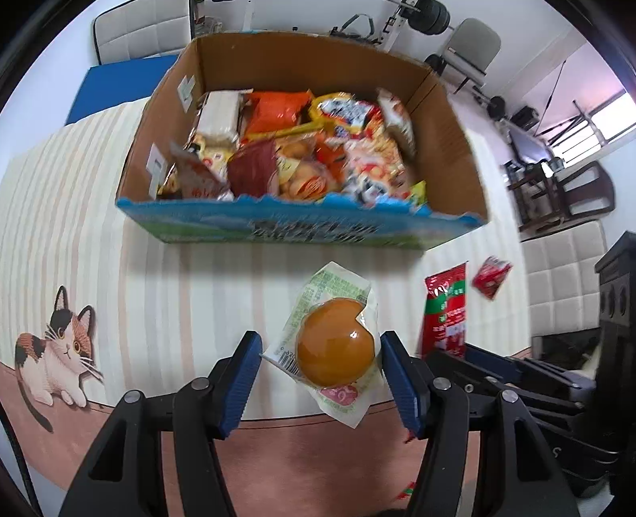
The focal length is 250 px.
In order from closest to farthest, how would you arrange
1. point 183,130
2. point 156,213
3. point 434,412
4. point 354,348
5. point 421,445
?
point 434,412
point 354,348
point 156,213
point 183,130
point 421,445

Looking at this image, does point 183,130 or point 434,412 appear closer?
point 434,412

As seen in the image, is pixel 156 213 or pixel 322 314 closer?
pixel 322 314

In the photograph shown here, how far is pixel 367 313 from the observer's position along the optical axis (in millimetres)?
103

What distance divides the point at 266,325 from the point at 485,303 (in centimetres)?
38.1

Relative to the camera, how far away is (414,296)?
0.34 metres

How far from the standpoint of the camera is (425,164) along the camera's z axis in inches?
12.35

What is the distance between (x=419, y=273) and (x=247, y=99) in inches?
14.47

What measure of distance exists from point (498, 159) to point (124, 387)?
2496 millimetres

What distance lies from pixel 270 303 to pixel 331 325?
0.21 m

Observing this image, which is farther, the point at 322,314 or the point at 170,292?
the point at 170,292

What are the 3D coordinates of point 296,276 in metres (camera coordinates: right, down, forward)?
(-0.027, 0.023, 0.311)

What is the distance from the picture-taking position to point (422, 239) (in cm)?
29.2

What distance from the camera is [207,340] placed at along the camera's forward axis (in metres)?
0.27

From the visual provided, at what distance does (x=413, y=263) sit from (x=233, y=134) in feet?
1.02

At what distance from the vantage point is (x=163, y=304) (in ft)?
0.88

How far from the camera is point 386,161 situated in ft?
0.97

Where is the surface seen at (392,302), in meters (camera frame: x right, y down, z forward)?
(0.105, 0.061, 0.330)

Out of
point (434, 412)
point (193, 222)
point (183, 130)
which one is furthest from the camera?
point (183, 130)

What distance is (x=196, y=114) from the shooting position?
0.27 m

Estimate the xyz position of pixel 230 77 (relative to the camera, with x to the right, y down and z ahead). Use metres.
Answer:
(-0.128, -0.269, 0.273)

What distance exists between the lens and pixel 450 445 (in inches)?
1.53

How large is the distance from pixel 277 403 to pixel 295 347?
227mm
